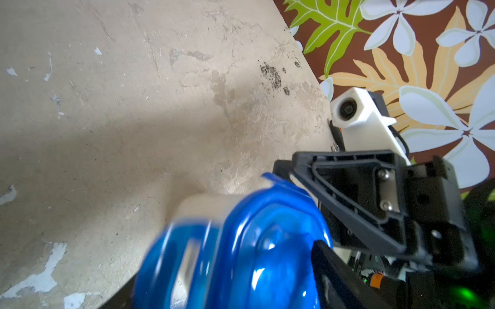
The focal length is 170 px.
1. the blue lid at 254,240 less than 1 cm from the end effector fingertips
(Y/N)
N
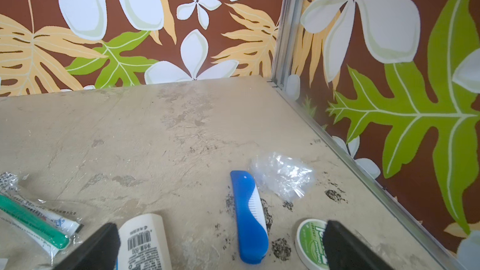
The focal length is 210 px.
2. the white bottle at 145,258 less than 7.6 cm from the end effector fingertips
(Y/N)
N
